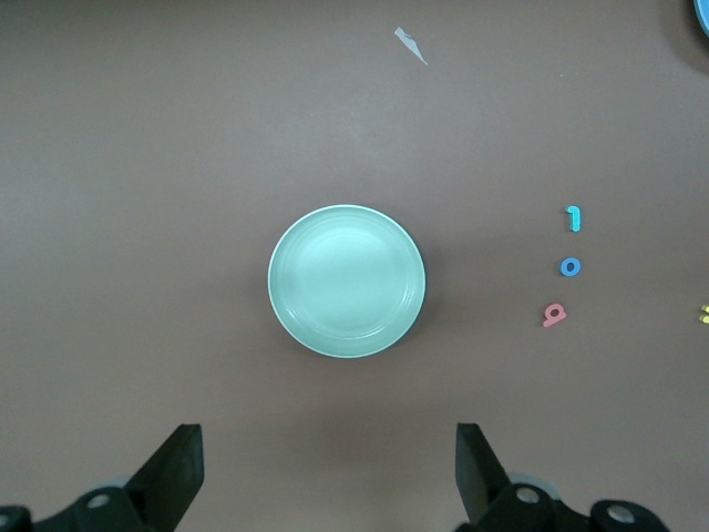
> Is the pointing axis of your fingers within 1 centimetre of the green plate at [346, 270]?
(A) Yes (B) No
(B)
> Give me the depth of the green plate.
(A) 26.1 centimetres (B) 55.9 centimetres
(B)
